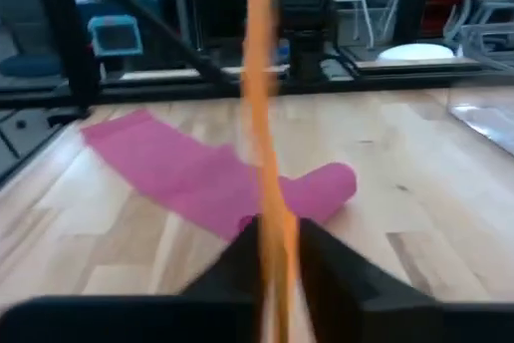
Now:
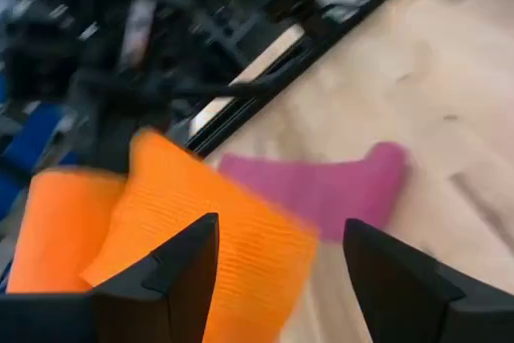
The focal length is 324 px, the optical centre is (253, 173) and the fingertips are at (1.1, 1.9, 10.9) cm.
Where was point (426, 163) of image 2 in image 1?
[367, 212]
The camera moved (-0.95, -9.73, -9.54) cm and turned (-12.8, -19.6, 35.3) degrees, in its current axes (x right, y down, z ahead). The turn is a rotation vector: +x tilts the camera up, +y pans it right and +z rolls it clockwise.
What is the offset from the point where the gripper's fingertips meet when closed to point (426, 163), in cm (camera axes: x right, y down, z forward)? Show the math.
Match in image 1: (367, 212)
Lens distortion: small
Corrected for the turn = (367, 212) rotated by (12.8, 19.6, -35.3) degrees = (491, 14)
Parallax in y = 14 - 163 = -149 px
Pixels from centre = 14 - 173 = -159 px
Depth = (focal length · move down - pixels from centre · move ahead) / parallax = (324 · (-9.73) - (-159) · (-9.54)) / (-149) = (-3152.52 - 1516.86) / (-149) = -4669.38 / (-149) = 31.3 cm
Right of the camera ≈ 16.9 cm
Down from the camera ≈ -1.0 cm
Offset = (right, down, depth) - fingertips = (16.9, -1.0, 31.3) - (1.1, 1.9, 10.9) = (15.8, -2.9, 20.4) cm
If I closed now, would that point be between the fingertips? no
